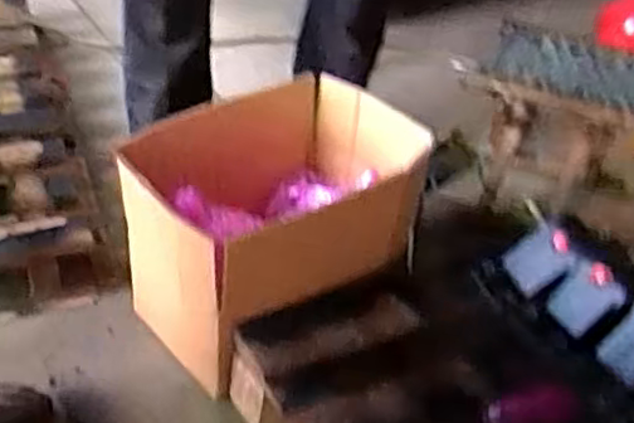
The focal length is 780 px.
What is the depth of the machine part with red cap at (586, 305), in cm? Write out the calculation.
Edges: (554, 322), (612, 273)
Real size ≈ 8.6 cm
Size in the image = sqrt((612 - 554)^2 + (322 - 273)^2) = 76 px
Depth = focal length * real size / size in the image = 780 * 8.6 / 76 = 88.3 cm
